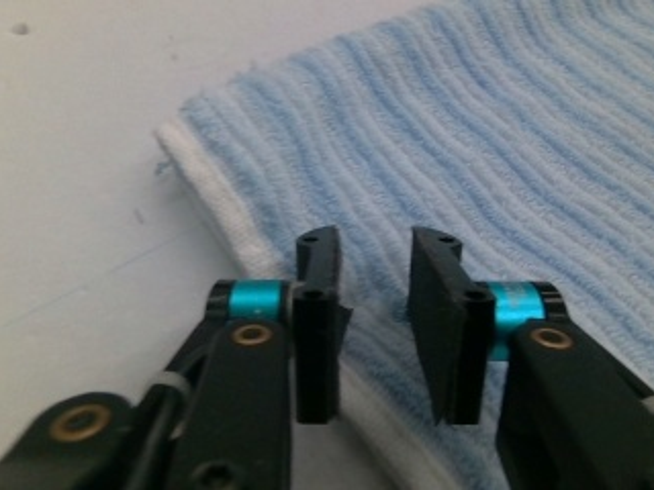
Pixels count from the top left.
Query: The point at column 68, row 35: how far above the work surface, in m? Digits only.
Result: 0.000
